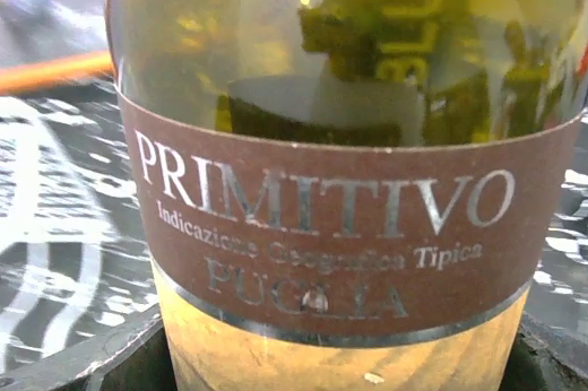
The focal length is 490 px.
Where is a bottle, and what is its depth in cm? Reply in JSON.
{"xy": [335, 84], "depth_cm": 5.1}
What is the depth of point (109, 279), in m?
0.383
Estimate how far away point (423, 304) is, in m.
0.065
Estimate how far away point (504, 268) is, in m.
0.069
